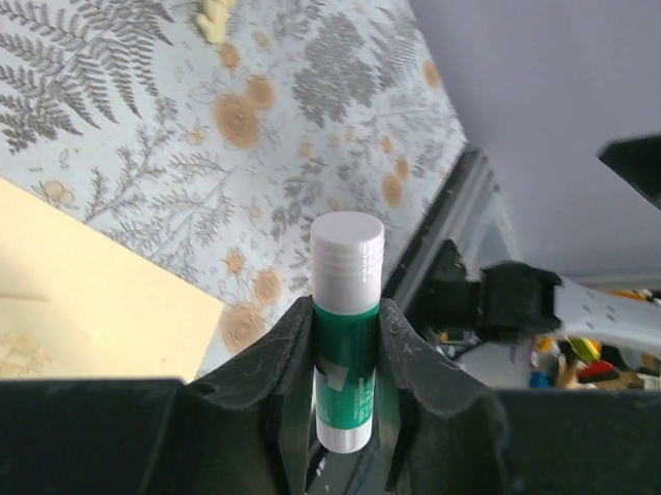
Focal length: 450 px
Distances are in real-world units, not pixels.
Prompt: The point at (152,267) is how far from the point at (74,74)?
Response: ~5.2 inches.

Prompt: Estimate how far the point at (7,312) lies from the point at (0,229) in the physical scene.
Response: ~1.8 inches.

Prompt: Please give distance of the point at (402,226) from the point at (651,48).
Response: ~15.0 inches.

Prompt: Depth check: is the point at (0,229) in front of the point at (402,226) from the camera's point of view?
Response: Yes.

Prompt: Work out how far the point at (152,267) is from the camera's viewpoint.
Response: ~12.2 inches.

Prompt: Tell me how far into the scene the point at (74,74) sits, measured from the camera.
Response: ~11.4 inches.

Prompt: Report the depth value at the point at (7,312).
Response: ~9.8 inches.

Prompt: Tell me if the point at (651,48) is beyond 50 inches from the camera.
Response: No.

